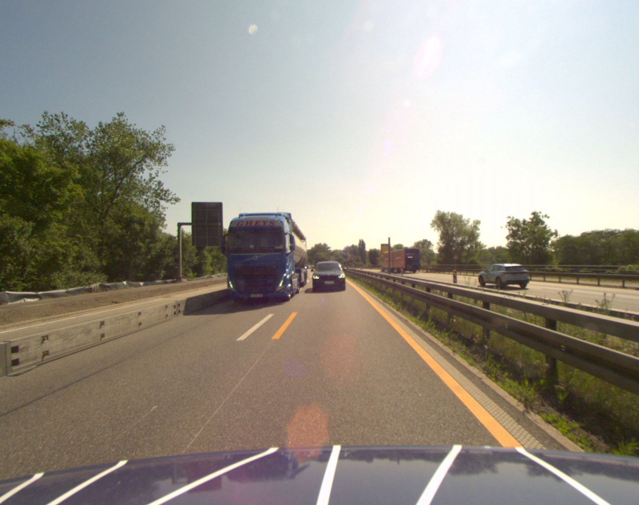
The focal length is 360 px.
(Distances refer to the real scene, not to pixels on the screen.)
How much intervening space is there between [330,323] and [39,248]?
18529 mm

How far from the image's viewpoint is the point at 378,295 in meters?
17.0

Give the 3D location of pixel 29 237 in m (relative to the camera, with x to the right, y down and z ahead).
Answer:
(-13.37, -0.68, 17.29)

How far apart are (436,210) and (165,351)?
64.9 metres

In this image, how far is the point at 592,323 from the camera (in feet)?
20.6

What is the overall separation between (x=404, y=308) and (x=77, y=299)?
1583 centimetres

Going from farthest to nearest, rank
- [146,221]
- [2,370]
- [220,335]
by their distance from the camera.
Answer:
[146,221] → [220,335] → [2,370]

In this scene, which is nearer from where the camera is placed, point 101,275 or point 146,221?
point 101,275

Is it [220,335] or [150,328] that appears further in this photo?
[150,328]

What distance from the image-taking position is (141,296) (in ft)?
63.7

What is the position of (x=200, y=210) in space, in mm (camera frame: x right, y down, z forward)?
(-11438, -3955, 35512)

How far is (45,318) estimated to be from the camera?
12450 mm

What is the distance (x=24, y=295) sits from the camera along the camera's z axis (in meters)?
17.7

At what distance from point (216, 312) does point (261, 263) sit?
8.20 feet

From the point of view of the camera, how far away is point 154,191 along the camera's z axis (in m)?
35.8

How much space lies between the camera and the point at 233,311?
13.5 m

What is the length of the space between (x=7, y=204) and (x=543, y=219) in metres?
51.2

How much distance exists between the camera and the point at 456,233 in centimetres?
6382

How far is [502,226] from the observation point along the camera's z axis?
47.3 metres

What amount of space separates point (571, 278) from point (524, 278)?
467 inches

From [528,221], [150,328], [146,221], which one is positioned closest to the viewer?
[150,328]

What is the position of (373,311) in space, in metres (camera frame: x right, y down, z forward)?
(1.84, 1.97, 11.77)
